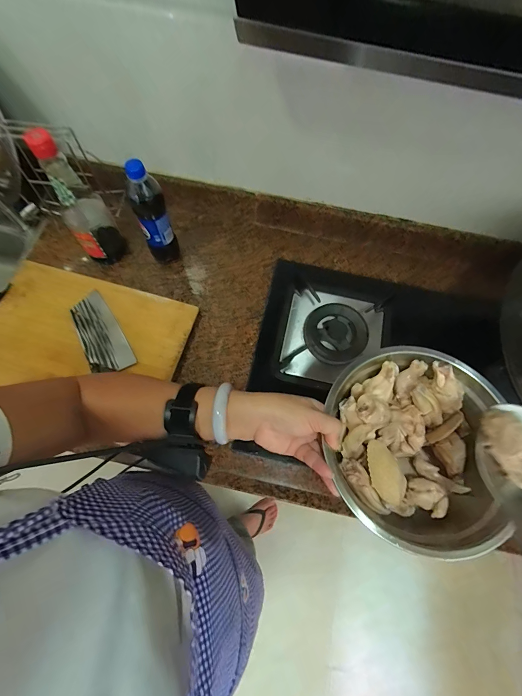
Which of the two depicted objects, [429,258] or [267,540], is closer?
[429,258]

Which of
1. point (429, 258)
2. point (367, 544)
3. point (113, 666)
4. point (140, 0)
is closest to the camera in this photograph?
point (113, 666)

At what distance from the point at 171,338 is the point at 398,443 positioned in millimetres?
450

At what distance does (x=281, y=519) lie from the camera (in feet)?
4.478

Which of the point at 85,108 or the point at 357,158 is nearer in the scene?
the point at 357,158

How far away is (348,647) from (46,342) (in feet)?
4.760

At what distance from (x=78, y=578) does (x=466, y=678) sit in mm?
1643

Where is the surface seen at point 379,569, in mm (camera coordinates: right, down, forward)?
(467, 874, 1275)

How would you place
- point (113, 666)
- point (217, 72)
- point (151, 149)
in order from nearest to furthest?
point (113, 666), point (217, 72), point (151, 149)

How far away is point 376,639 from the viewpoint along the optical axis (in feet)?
3.908

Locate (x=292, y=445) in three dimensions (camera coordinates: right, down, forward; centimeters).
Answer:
(3.7, 11.5, 38.0)

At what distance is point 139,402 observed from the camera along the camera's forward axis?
363mm

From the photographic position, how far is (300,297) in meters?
0.694

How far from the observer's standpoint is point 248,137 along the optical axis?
116.1 cm

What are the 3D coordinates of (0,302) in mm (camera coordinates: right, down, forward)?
(-534, -94, 662)

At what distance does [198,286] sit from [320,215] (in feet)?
1.019

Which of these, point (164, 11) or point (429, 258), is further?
point (429, 258)

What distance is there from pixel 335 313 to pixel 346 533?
1.099 m

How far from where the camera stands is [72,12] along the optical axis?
481 mm

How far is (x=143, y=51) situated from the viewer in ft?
2.120

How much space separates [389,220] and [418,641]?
4.739 ft

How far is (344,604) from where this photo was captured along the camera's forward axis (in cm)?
124.8

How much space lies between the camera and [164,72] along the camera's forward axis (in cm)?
82.4
